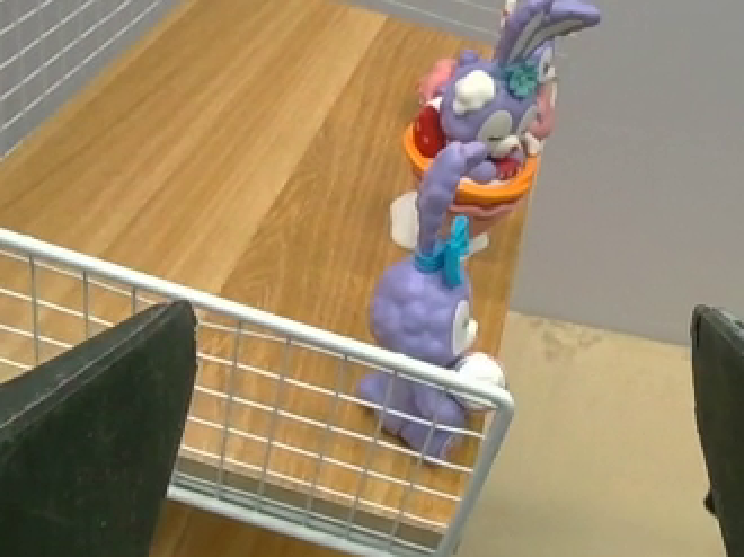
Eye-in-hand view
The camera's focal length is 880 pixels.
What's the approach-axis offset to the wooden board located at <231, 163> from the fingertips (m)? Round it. 0.15 meters in the pointing direction.
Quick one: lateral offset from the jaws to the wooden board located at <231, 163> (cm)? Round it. Roughly 9 centimeters left.
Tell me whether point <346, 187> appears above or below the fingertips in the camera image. Point <346, 187> appears above the fingertips in the camera image.
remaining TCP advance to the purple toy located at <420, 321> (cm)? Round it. About 5 centimeters, forward only.
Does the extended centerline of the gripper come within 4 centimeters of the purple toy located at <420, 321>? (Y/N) N
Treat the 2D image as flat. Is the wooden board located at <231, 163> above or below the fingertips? The wooden board located at <231, 163> appears above the fingertips in the 2D image.
